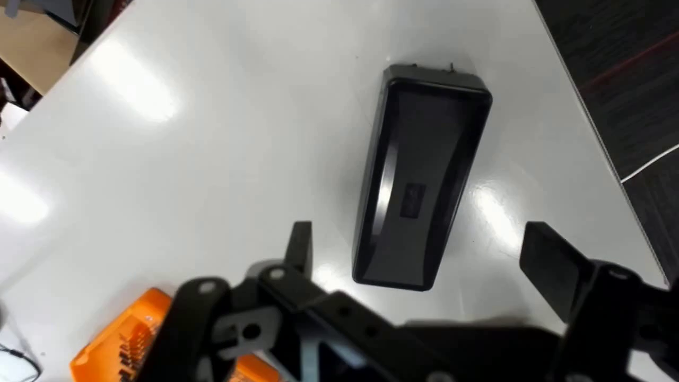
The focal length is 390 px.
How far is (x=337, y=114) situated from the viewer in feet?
0.691

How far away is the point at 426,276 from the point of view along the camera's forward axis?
225 mm

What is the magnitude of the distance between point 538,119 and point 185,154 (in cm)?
19.8

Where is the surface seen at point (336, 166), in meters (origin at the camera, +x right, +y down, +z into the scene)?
(-0.003, -0.015, 0.226)

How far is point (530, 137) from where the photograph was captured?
0.208m

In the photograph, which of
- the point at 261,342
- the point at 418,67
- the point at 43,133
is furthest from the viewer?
the point at 43,133

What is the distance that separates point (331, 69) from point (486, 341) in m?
0.151

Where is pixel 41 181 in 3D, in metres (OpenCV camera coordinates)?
(-0.193, -0.007, 0.250)

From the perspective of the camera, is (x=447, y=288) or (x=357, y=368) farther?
(x=447, y=288)

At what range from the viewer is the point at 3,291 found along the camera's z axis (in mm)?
310

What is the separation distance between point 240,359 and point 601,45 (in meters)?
1.207

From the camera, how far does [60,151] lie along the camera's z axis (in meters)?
0.238

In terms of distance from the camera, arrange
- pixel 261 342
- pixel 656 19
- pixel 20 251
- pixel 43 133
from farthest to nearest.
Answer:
pixel 656 19, pixel 20 251, pixel 43 133, pixel 261 342

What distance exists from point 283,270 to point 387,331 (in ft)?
0.138

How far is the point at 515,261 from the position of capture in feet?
0.822

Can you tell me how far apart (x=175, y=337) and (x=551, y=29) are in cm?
122.9

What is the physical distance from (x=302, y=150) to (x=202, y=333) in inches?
5.74

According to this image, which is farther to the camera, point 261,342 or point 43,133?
point 43,133

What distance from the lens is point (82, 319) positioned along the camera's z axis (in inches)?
12.57

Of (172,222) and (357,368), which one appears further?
(172,222)

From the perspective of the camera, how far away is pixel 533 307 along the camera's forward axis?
0.269m

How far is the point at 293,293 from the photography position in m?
0.105

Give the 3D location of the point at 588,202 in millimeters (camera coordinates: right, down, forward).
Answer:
(142, 6, 225)
